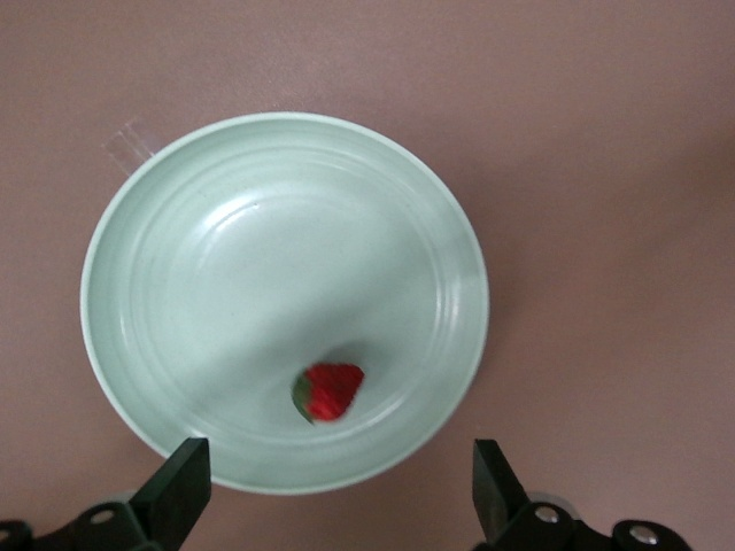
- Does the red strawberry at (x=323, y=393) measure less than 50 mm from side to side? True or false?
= true
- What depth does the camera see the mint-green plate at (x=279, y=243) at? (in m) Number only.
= 0.230
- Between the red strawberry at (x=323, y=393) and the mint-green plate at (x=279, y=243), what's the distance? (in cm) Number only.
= 8.0
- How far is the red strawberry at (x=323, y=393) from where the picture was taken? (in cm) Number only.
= 22.5
